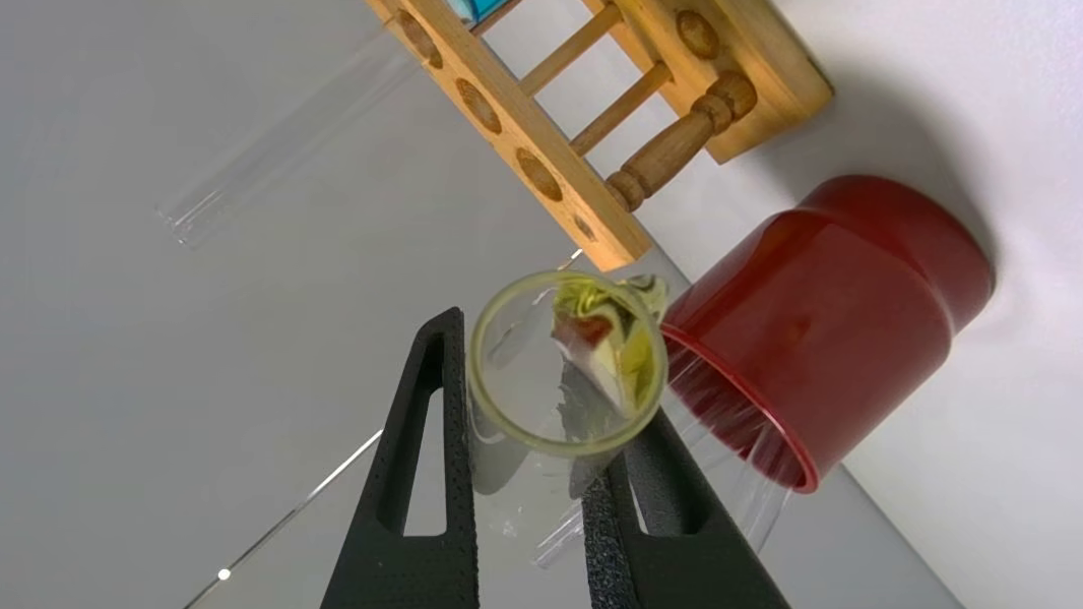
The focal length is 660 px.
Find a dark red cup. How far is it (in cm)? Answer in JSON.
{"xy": [823, 314], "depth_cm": 20.7}
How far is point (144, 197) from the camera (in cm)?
40.2
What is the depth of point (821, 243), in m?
0.216
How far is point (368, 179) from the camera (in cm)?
41.6
